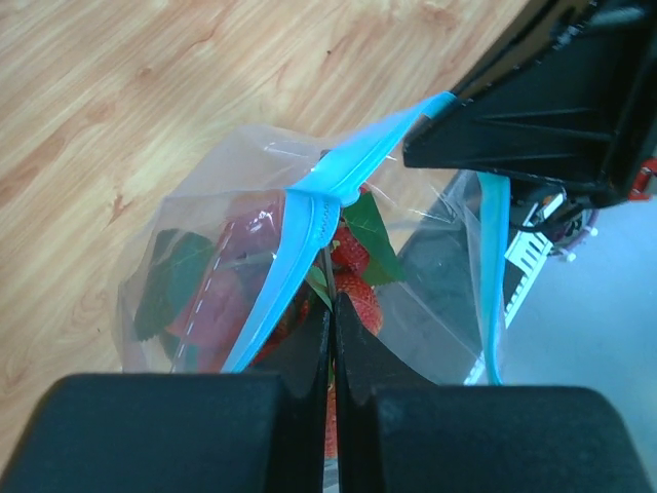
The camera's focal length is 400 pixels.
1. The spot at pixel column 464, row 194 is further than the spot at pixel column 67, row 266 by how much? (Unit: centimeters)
10.5
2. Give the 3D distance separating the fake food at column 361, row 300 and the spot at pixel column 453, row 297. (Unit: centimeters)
23.9
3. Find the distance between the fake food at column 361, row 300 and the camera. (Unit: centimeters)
16.5
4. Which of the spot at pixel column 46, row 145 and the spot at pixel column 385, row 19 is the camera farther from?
spot at pixel column 385, row 19
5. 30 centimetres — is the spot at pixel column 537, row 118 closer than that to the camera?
yes
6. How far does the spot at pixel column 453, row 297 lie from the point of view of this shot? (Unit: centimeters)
38.0
